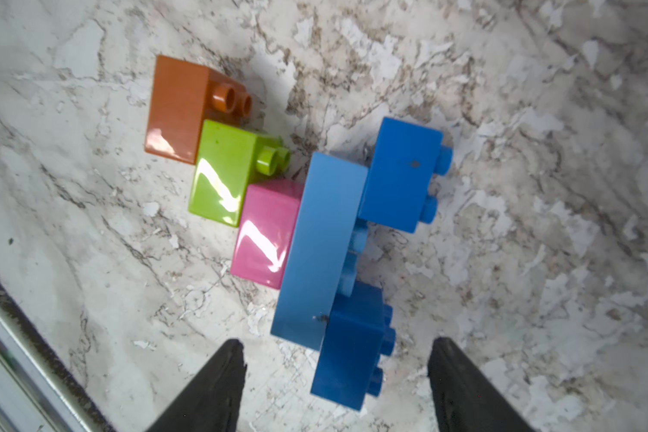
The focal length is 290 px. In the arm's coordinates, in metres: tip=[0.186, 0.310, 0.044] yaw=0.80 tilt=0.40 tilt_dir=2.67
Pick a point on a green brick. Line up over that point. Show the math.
Green brick: at (223, 173)
Where the gripper would land: (332, 354)
Offset right in the image ~ -0.040 m
Offset up in the image ~ 0.055 m
Image right, in the arm's axes = (cos(yaw), sin(yaw)) = (cos(0.80), sin(0.80)) = (0.697, 0.717)
Image up, in the arm's axes = (-sin(yaw), cos(yaw)) = (-0.717, 0.697)
Move = offset right * image right + offset up * image up = -0.040 * (0.697, 0.717) + 0.055 * (-0.717, 0.697) = (-0.067, 0.010) m
New position = tip + move = (0.186, 0.310) + (-0.067, 0.010) = (0.119, 0.320) m
Distance to move = sqrt((-0.067)**2 + 0.010**2) = 0.068 m
Lined up already (within 0.02 m)? 0.068 >= 0.02, so no
